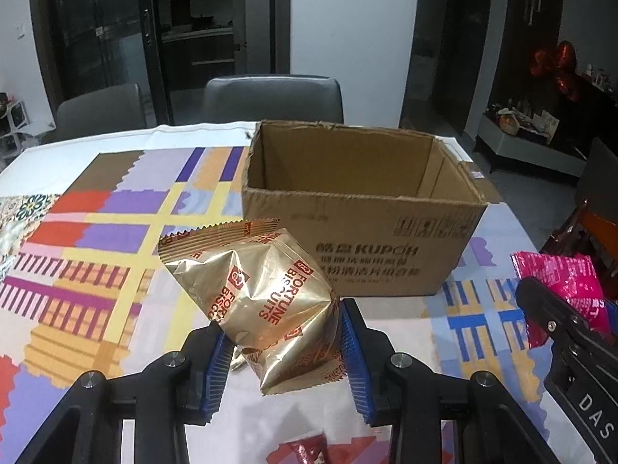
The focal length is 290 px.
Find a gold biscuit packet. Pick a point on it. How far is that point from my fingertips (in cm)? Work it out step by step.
Where the fingertips would meet: at (286, 307), depth ≈ 13.1 cm
Gold biscuit packet: at (264, 295), depth ≈ 9.1 cm
Forward = object depth − fingertip depth = 9.1 − 13.1 = -4.0 cm
Right of the fingertips ≈ -0.7 cm
Down from the fingertips ≈ -1.5 cm
Straight-line distance = √(forward² + right² + down²) = √((-4.0)² + (-0.7)² + (-1.5)²) = 4.3 cm
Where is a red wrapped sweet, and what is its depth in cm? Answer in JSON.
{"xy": [314, 463], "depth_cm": 18.9}
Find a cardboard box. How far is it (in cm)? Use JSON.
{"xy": [362, 236], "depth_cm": 26.0}
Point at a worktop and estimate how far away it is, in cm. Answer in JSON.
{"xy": [474, 340], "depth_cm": 28.3}
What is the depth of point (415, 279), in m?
0.304
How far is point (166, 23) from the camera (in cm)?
277.6
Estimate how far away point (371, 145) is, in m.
0.346
